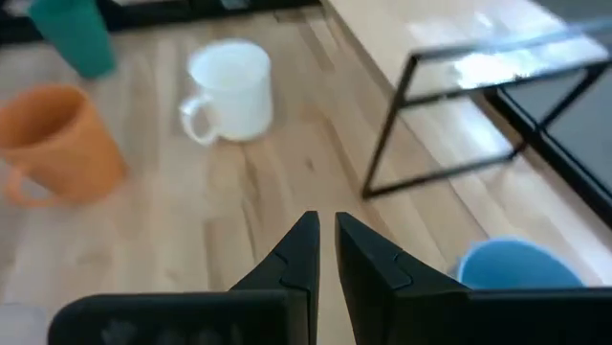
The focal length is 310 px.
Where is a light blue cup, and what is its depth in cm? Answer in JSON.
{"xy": [507, 263], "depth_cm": 22.7}
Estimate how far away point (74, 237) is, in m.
0.308
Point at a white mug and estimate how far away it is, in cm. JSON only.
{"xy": [228, 66], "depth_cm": 37.1}
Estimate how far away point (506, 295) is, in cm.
3.6
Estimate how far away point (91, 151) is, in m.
0.292
